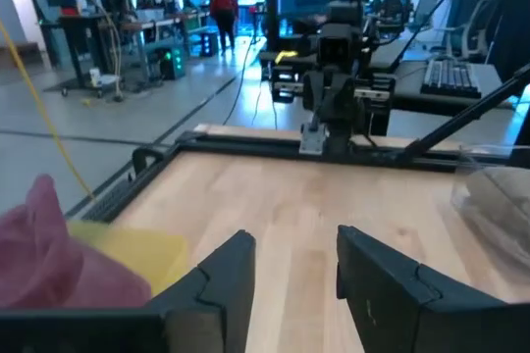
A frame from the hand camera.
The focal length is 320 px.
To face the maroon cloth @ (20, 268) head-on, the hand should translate 22 centimetres to the left and 11 centimetres down.
